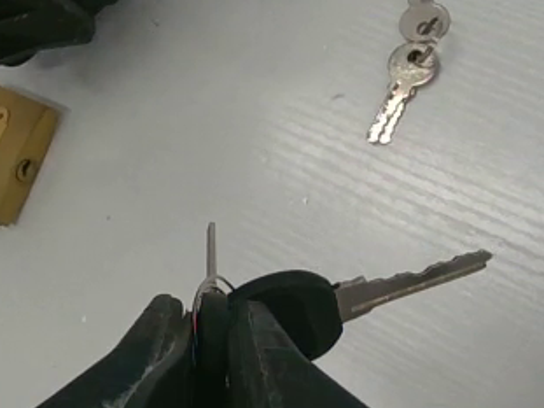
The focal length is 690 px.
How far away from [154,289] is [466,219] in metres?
0.14

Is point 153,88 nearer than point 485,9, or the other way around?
point 485,9

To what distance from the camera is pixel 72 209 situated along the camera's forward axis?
0.34 metres

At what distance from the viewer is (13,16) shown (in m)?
0.29

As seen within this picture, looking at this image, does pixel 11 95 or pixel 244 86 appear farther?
pixel 11 95

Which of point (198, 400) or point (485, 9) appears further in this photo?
point (485, 9)

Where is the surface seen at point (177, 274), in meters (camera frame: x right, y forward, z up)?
(-0.044, 0.313, -0.032)

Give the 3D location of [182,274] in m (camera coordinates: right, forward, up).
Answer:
(-0.041, 0.312, -0.032)

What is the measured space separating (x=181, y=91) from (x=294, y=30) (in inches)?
2.42

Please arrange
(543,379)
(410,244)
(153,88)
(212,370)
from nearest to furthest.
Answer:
1. (212,370)
2. (543,379)
3. (410,244)
4. (153,88)

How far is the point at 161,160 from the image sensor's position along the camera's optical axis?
0.33 meters

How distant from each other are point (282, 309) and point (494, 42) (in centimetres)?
17.7

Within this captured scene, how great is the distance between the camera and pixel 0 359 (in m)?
0.34

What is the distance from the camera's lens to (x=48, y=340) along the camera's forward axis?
333 mm

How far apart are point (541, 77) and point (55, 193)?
23.2cm

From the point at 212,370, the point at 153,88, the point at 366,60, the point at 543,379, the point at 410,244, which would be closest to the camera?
the point at 212,370

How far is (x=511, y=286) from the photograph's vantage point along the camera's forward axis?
0.26 meters

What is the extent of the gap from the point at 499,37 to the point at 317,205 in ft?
0.32

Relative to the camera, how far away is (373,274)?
11.04 inches

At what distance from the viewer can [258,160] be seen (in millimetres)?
309

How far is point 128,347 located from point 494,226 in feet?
0.64

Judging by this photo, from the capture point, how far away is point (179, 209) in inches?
12.57

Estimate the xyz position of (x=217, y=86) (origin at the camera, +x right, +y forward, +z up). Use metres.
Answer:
(-0.026, 0.324, 0.055)
